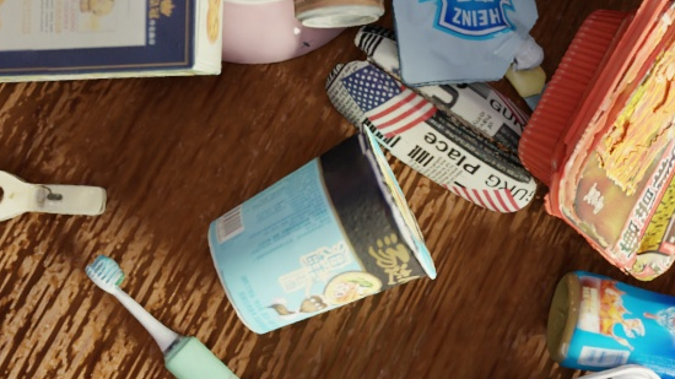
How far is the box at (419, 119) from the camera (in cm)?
77.2
